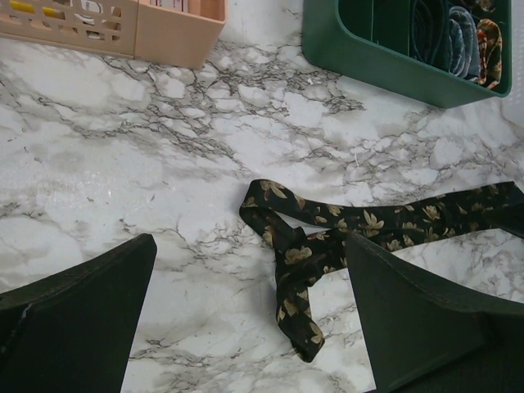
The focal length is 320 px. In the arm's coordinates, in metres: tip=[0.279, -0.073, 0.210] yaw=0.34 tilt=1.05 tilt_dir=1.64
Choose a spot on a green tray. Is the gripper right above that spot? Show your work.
Green tray: at (355, 38)
Where the gripper would land: (175, 239)
Offset right in the image ≈ 0.161 m
Offset up in the image ≈ 0.208 m
Image right, in the arm's axes = (cos(yaw), sin(yaw)) = (cos(0.34), sin(0.34)) = (0.943, 0.333)
Image up, in the arm's axes = (-sin(yaw), cos(yaw)) = (-0.333, 0.943)
Move = offset right * image right + offset up * image up = 0.161 * (0.943, 0.333) + 0.208 * (-0.333, 0.943) = (0.083, 0.250) m
Target = tip + move = (0.279, -0.073) + (0.083, 0.250) = (0.362, 0.177) m
Length of the move = sqrt(0.083^2 + 0.250^2) = 0.263 m
Lined up (within 0.02 m)? 0.263 >= 0.02, so no
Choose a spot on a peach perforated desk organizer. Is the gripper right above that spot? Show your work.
Peach perforated desk organizer: at (129, 29)
Where the gripper would land: (175, 239)
Offset right in the image ≈ -0.056 m
Offset up in the image ≈ 0.179 m
Image right, in the arm's axes = (cos(yaw), sin(yaw)) = (cos(0.34), sin(0.34)) = (0.943, 0.333)
Image up, in the arm's axes = (-sin(yaw), cos(yaw)) = (-0.333, 0.943)
Move = offset right * image right + offset up * image up = -0.056 * (0.943, 0.333) + 0.179 * (-0.333, 0.943) = (-0.112, 0.150) m
Target = tip + move = (0.279, -0.073) + (-0.112, 0.150) = (0.167, 0.077) m
Length of the move = sqrt((-0.112)^2 + 0.150^2) = 0.187 m
Lined up (within 0.02 m)? 0.187 >= 0.02, so no
